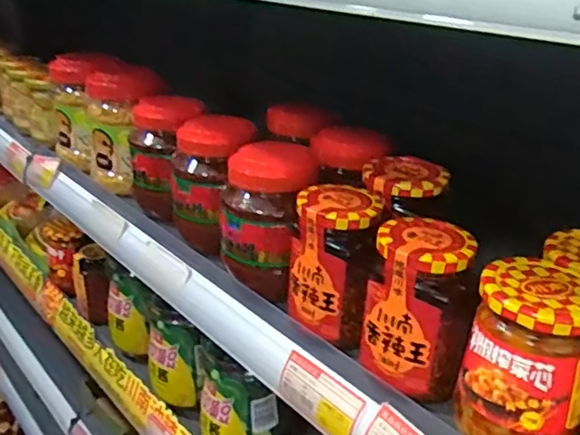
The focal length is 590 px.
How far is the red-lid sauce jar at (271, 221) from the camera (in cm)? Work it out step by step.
Edges: (292, 142), (254, 291)
Physical size ≈ 12.3 cm
Size in the image = √((292 - 254)² + (291 - 142)²) = 154 px
Distance = focal length · physical size / size in the image = 590 · 12.3 / 154 = 47.1 cm
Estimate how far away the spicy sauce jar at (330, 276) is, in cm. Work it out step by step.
Edges: (349, 185), (319, 336)
Physical size ≈ 11.0 cm
Size in the image = √((349 - 319)² + (336 - 185)²) = 154 px
Distance = focal length · physical size / size in the image = 590 · 11.0 / 154 = 42.1 cm
